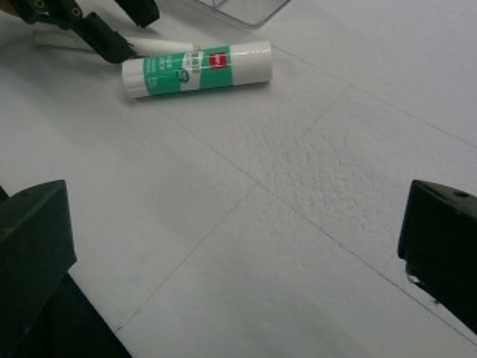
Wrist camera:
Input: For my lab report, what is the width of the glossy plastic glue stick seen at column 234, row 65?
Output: 0.9 inches
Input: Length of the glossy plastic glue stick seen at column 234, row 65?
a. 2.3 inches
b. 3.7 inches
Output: b.
